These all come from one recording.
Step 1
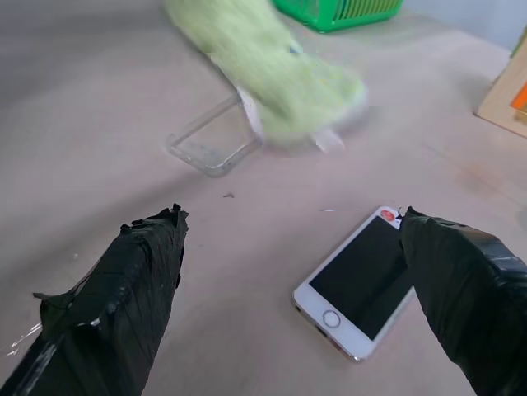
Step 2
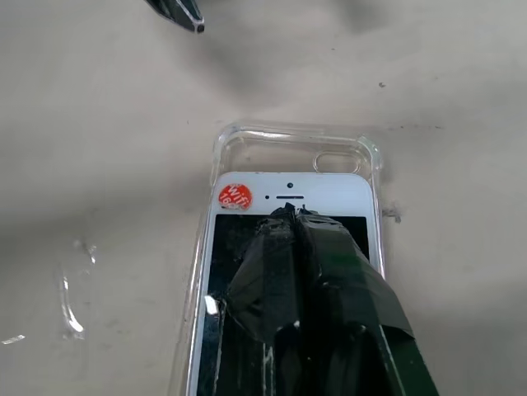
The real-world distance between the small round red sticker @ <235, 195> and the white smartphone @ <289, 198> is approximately 2 cm.
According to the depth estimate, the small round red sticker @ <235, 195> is 11 cm from the camera.
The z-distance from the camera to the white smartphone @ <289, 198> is 11 cm.
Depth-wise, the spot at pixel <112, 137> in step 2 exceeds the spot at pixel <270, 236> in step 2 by 5 cm.
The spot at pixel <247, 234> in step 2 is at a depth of 11 cm.
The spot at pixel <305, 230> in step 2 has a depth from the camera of 8 cm.
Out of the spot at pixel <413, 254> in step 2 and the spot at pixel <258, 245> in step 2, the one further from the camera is the spot at pixel <413, 254> in step 2.
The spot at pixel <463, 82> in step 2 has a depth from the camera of 12 cm.
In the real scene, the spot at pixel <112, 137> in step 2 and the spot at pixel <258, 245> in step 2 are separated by 8 cm, point to point.
